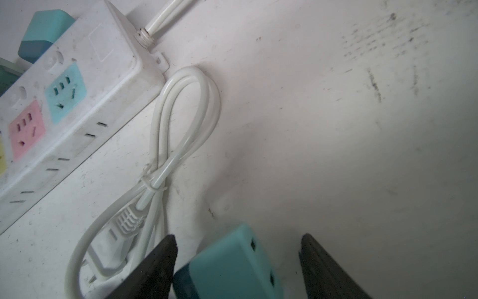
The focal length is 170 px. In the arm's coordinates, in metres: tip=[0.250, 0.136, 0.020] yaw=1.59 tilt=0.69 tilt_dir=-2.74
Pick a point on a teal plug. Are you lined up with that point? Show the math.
Teal plug: pixel (233, 266)
Where the gripper would land, going straight down: (236, 242)
Gap right in the picture: about 0.001 m
Gap up in the picture: about -0.007 m
Picture right, in the arm's axes = (cos(yaw), sin(yaw)) = (cos(1.59), sin(1.59)) = (-0.019, 1.000)
Picture up, in the arm's axes = (-sin(yaw), cos(yaw)) = (-1.000, -0.019)
Move = gap right * picture right + gap up * picture up = 0.001 * (-0.019, 1.000) + (-0.007) * (-1.000, -0.019) = (0.007, 0.001) m
Goal = tip + move = (0.250, 0.136) + (0.007, 0.001) = (0.257, 0.137) m
Distance to move = sqrt(0.007^2 + 0.001^2) = 0.007 m
Lined up (within 0.02 m)? 0.007 < 0.02, so yes
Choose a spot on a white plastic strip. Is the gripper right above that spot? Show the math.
White plastic strip: pixel (114, 77)
Where the gripper would land, going straight down: (236, 242)
Gap right in the picture: about -0.080 m
Gap up in the picture: about 0.096 m
Picture right, in the arm's axes = (cos(yaw), sin(yaw)) = (cos(1.59), sin(1.59)) = (-0.019, 1.000)
Picture up, in the arm's axes = (-sin(yaw), cos(yaw)) = (-1.000, -0.019)
Move = gap right * picture right + gap up * picture up = -0.080 * (-0.019, 1.000) + 0.096 * (-1.000, -0.019) = (-0.094, -0.082) m
Goal = tip + move = (0.250, 0.136) + (-0.094, -0.082) = (0.156, 0.054) m
Distance to move = sqrt((-0.094)^2 + (-0.082)^2) = 0.125 m
Lined up (within 0.02 m)? 0.125 >= 0.02, so no
